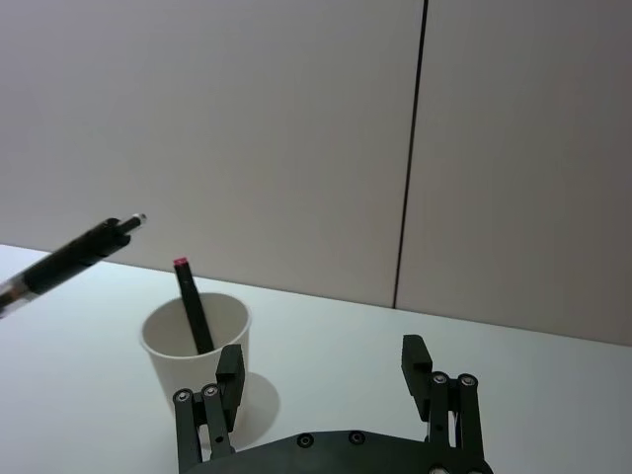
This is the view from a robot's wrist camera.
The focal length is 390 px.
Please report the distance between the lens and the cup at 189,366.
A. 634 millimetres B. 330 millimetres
B
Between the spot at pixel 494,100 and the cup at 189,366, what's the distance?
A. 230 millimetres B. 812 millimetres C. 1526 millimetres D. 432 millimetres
D
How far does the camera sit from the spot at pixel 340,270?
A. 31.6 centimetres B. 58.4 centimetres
B
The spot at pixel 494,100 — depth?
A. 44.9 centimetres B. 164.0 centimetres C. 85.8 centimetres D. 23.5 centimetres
A
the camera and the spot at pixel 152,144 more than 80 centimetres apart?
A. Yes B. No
B
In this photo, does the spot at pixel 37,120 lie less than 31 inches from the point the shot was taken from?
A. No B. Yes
B
